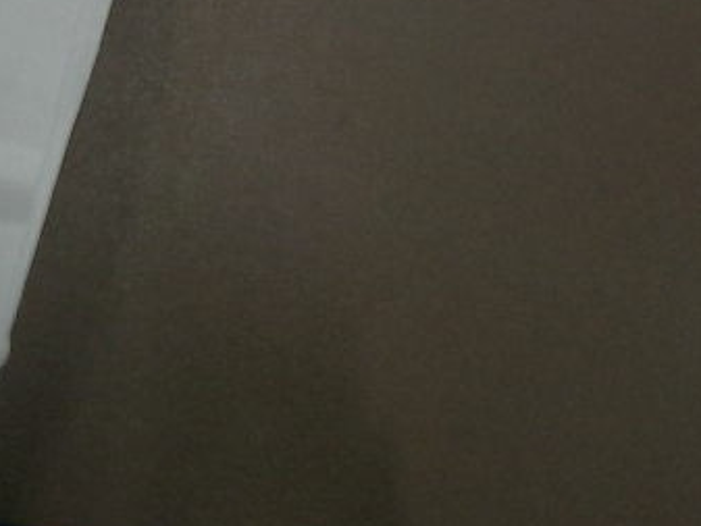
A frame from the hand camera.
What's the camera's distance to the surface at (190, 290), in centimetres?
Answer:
About 18.7 cm from the camera.
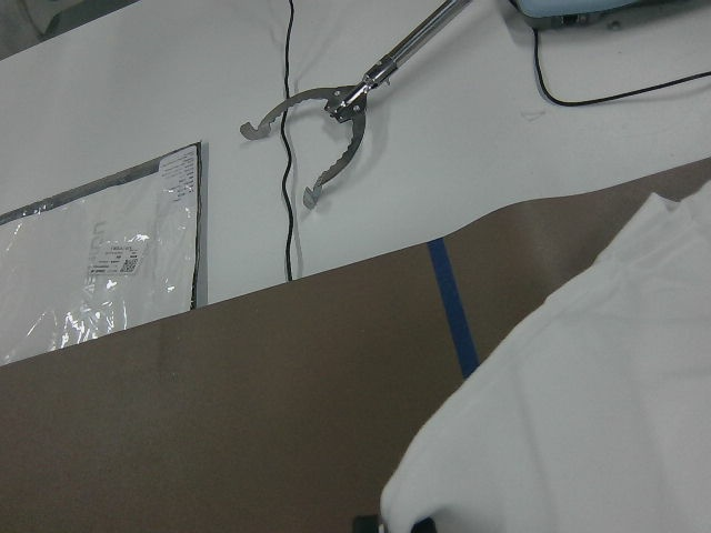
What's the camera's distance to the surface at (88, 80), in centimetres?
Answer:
About 75.4 cm from the camera.
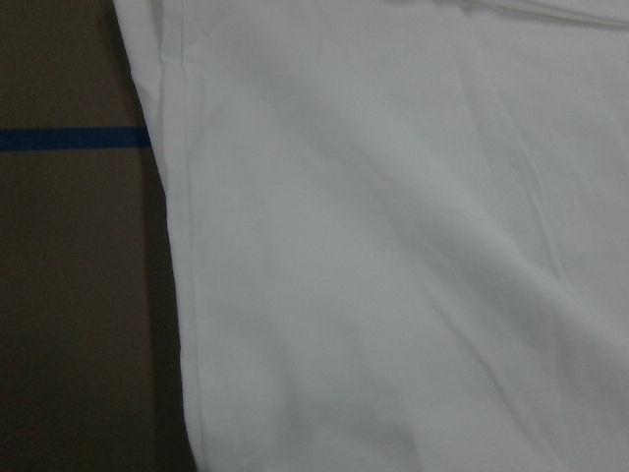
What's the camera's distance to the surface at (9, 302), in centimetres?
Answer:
About 16.4 cm from the camera.
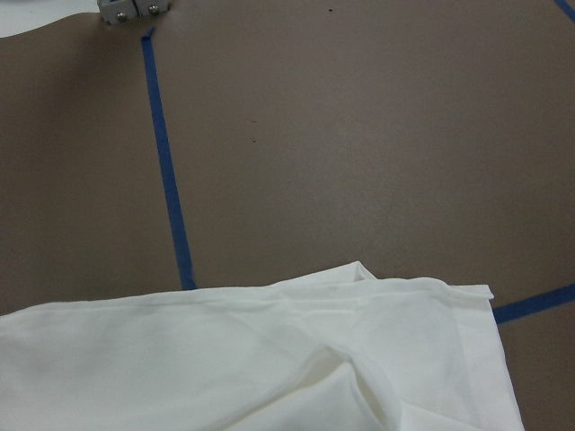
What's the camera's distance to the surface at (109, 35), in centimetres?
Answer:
About 41.8 cm from the camera.
